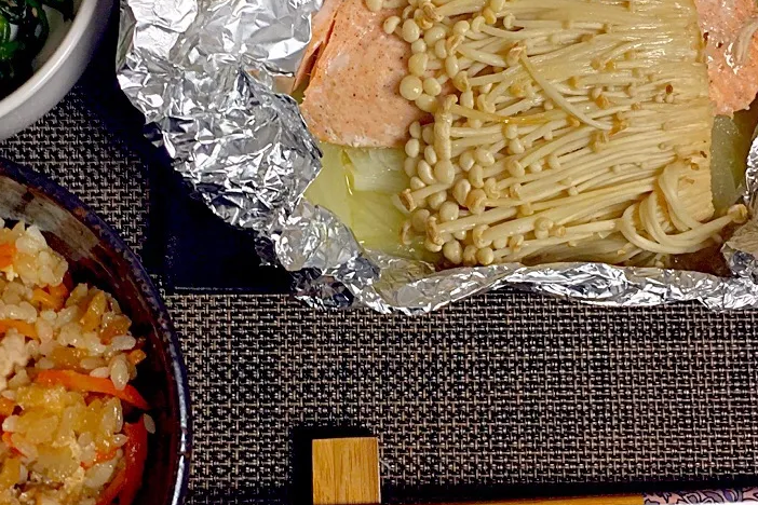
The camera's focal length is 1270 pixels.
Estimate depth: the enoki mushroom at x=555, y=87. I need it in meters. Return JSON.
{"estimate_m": 0.363}

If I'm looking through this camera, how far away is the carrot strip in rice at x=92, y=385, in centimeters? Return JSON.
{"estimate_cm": 31.8}

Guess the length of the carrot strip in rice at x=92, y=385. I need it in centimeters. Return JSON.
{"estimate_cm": 2.9}

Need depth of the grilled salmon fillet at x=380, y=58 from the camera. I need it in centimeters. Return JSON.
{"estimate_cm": 36.4}

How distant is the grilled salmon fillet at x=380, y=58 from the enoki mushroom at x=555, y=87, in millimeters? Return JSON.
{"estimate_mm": 51}

